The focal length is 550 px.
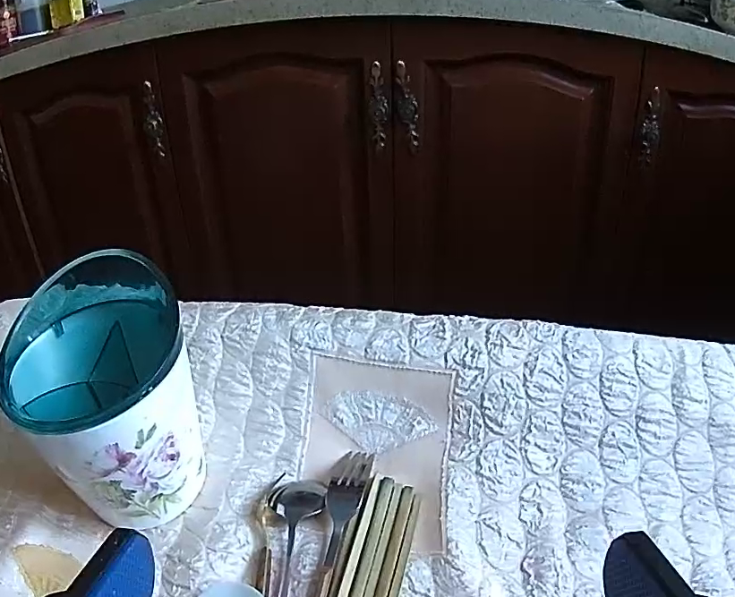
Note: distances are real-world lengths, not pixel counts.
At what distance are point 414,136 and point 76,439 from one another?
750mm

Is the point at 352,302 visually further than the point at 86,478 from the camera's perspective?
Yes

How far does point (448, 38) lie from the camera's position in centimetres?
78.4

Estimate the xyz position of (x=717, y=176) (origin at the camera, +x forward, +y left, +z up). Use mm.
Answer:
(818, -610, 238)

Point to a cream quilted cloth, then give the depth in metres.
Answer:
(633, 464), 0.327 metres

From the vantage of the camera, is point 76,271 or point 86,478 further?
point 76,271

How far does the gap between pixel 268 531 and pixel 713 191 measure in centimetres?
92.2

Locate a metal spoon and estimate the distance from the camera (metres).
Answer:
[286, 580], 0.282 metres

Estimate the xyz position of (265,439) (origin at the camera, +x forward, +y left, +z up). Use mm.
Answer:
(372, 72, -98)

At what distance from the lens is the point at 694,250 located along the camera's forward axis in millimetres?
898

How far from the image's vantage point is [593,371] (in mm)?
363

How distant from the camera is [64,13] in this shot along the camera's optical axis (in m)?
1.086

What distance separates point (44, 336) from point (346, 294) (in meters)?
0.774

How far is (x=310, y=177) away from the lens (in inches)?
37.13

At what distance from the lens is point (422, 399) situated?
1.227 ft

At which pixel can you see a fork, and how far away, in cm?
[342, 526], 30.7 cm

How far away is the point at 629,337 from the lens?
376 millimetres

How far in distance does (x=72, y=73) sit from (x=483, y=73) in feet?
2.367

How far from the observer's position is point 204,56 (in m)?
0.837
